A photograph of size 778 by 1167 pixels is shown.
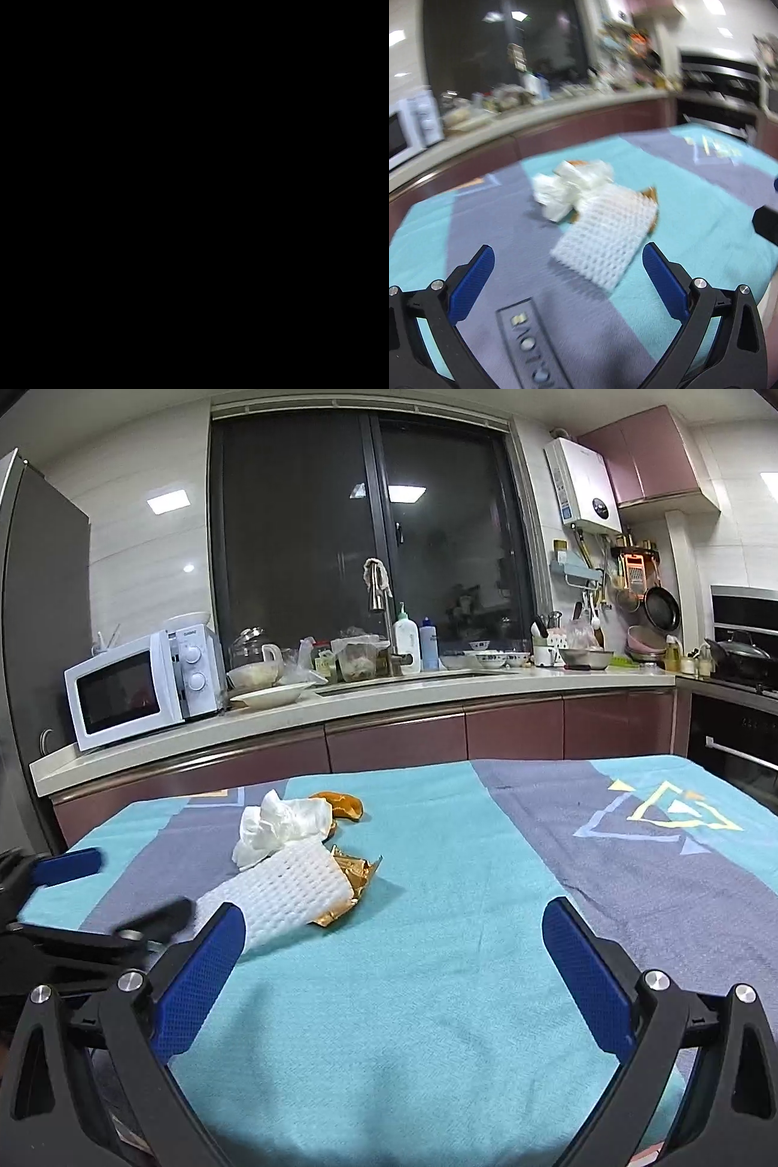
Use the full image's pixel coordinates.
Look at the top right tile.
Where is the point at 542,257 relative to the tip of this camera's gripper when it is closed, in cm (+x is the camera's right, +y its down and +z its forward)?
(-3.3, 3.7, 6.7)

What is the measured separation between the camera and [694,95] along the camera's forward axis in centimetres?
126.3

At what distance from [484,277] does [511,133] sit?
0.646 metres

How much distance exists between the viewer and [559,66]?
1410 mm

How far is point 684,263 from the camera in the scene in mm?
166

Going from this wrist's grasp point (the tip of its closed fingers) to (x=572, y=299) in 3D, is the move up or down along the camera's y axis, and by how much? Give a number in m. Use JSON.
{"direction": "down", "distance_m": 0.063}

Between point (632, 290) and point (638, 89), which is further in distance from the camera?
point (638, 89)

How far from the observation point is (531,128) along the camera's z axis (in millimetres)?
674

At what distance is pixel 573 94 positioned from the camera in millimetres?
1250

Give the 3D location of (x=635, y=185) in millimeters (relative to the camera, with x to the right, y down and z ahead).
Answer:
(86, -14, 295)

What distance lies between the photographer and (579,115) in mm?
814

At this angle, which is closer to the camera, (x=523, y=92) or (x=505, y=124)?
(x=505, y=124)

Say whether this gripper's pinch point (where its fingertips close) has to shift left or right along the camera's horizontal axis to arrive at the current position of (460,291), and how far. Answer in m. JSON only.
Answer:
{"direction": "left", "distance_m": 0.040}

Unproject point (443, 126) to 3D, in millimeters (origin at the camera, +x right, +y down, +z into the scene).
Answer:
(-689, -347, 681)

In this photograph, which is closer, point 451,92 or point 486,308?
point 486,308

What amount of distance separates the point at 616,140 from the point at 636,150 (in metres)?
0.087

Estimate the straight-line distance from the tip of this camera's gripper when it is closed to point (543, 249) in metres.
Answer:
0.089

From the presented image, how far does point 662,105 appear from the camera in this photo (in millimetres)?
1437

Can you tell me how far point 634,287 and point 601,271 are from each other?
0.037 m

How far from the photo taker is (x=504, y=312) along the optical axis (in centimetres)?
13.9

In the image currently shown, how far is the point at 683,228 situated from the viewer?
0.685 ft

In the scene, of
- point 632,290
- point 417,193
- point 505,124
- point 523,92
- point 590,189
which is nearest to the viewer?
point 632,290

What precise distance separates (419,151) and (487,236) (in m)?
0.617

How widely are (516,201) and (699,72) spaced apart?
2150 mm

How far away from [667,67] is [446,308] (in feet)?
7.918

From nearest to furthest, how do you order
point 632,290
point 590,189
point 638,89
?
point 632,290 → point 590,189 → point 638,89

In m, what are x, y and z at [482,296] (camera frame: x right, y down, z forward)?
(-0.105, 0.110, 0.152)
